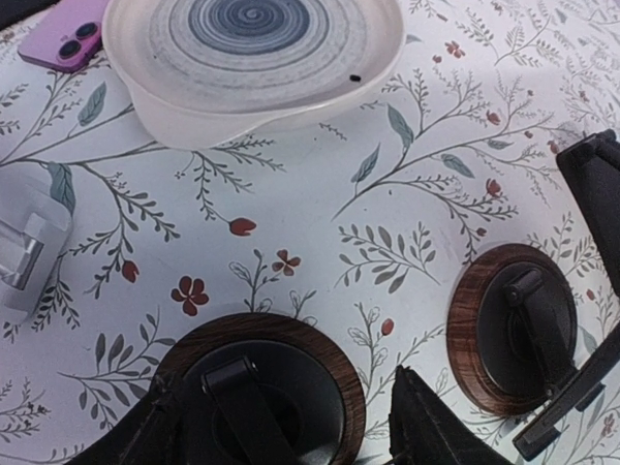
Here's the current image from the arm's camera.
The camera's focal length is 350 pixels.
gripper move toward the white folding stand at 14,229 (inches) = left by 4.8, up by 1.0 and forward by 1.8
